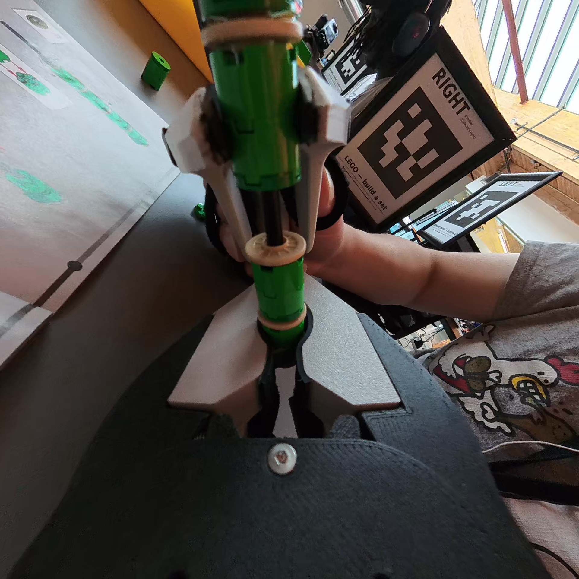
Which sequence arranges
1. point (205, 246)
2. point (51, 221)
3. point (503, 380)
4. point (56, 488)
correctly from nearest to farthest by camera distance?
1. point (56, 488)
2. point (51, 221)
3. point (205, 246)
4. point (503, 380)

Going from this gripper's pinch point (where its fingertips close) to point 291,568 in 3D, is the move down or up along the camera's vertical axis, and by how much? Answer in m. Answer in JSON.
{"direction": "down", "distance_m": 0.058}

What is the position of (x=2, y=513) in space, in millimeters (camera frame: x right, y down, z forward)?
(-80, 63, 68)

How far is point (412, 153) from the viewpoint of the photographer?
534 millimetres

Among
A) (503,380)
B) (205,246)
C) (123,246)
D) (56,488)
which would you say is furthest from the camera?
(503,380)

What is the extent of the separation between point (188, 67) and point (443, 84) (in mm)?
467

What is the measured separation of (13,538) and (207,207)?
143mm

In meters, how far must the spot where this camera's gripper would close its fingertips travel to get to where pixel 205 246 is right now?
0.07

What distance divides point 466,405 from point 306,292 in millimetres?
287

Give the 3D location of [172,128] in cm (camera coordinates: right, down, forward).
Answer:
(-3.2, -4.4, 6.6)

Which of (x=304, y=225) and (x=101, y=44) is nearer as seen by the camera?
(x=304, y=225)

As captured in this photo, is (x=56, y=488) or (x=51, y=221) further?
(x=51, y=221)

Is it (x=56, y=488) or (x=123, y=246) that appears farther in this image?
(x=123, y=246)

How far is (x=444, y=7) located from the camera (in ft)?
1.76

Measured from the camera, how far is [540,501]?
210 millimetres

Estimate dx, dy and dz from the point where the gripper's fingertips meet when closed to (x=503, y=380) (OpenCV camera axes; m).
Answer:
(0.235, 0.114, 0.114)

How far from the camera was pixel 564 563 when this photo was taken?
183mm

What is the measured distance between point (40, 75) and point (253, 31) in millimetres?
189

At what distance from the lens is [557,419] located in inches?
8.97

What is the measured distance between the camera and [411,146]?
0.53 meters

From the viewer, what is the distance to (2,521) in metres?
0.07

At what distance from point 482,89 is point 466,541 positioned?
0.67 m

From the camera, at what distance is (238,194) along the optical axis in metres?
0.10

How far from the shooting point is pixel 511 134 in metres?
0.46

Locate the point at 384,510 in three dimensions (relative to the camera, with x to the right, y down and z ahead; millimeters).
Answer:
(17, 39, 43)

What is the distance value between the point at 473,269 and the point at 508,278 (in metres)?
0.04

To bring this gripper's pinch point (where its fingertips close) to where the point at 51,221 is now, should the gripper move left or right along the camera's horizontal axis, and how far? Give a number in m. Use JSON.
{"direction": "left", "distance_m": 0.107}
